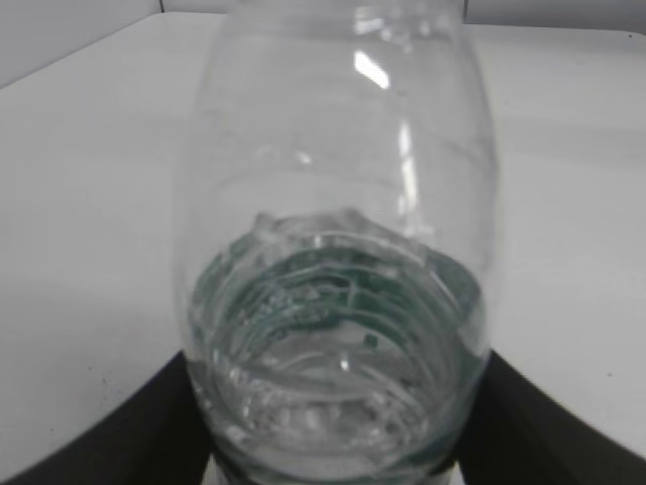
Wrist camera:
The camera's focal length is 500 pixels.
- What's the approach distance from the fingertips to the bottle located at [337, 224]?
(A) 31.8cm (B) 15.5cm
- B
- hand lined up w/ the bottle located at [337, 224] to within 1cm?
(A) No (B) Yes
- A
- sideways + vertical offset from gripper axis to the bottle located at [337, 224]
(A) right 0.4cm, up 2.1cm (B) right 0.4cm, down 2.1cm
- B
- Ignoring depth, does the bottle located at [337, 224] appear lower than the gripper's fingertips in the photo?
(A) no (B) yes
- A
